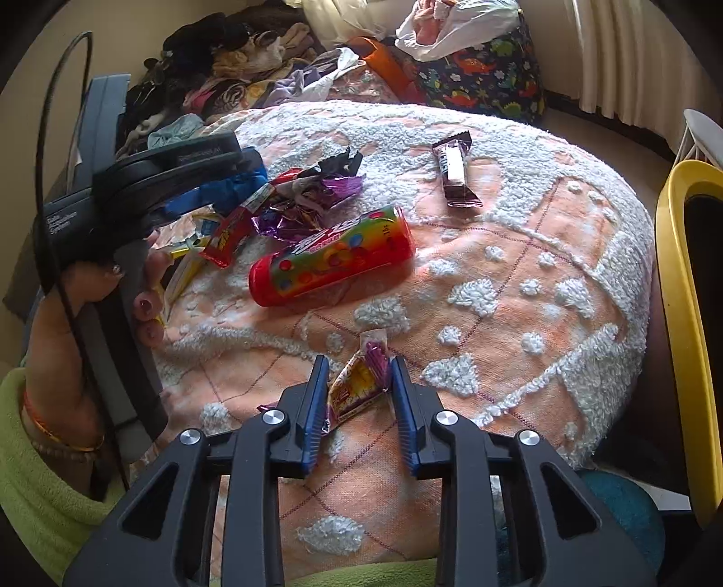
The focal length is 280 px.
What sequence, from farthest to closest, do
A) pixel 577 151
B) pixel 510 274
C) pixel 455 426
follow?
pixel 577 151, pixel 510 274, pixel 455 426

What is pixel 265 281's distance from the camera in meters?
0.146

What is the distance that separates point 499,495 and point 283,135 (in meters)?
0.369

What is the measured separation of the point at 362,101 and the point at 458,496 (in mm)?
1341

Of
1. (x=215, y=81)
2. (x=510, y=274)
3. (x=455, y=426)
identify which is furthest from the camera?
(x=215, y=81)

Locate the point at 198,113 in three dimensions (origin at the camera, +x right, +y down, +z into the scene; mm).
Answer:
(-890, -1011, 1080)

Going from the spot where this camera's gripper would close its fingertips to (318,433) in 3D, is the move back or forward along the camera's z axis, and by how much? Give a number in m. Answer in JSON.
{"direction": "back", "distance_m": 0.046}

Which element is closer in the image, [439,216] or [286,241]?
[439,216]

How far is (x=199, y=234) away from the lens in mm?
208

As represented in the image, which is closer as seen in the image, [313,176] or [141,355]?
[141,355]

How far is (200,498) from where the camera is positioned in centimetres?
5.0

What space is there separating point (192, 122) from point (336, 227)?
1.402 metres

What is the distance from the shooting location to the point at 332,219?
182mm

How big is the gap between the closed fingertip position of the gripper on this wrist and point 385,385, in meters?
0.018

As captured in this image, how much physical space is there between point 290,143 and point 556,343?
29.3cm

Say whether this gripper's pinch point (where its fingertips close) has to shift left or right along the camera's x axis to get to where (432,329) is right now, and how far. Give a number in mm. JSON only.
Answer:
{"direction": "right", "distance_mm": 32}

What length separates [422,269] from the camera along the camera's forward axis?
0.136 meters

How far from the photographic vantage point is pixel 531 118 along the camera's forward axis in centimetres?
73.6

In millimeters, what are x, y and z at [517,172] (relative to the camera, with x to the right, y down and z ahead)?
(104, -82, 148)

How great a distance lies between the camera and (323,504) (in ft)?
0.317

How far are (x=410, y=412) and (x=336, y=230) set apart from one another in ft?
0.311

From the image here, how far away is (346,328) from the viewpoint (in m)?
0.135

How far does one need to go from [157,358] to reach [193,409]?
7.8cm

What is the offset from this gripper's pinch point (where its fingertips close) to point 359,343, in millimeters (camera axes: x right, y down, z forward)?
(-1, -14, 1)

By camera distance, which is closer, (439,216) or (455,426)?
(455,426)

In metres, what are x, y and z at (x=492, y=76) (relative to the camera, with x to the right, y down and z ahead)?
(0.439, -0.730, 0.619)

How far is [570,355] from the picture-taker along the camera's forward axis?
0.321 feet
